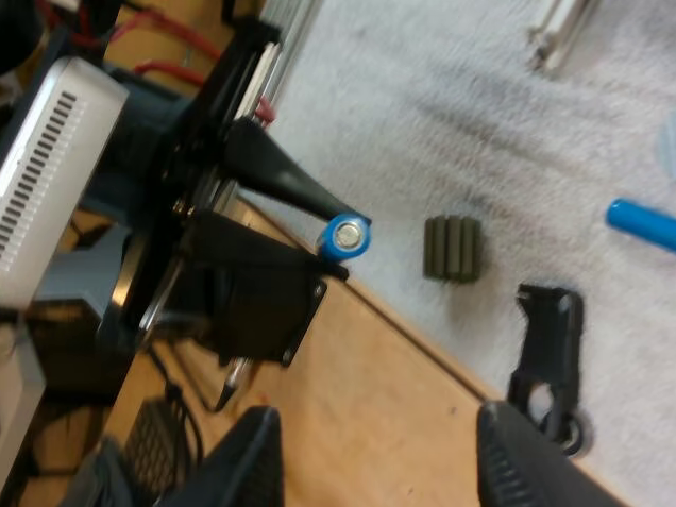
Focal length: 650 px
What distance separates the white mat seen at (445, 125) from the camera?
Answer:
I'd estimate 0.513 m.
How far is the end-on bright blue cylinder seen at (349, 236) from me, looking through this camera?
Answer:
The end-on bright blue cylinder seen at (349, 236) sits about 0.267 m away.
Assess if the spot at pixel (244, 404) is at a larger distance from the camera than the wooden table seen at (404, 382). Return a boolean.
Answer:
true
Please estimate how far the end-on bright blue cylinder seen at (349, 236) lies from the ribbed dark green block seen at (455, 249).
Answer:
It comes to 0.189 m.
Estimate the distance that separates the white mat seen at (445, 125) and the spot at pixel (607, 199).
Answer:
I'd say 0.155 m.
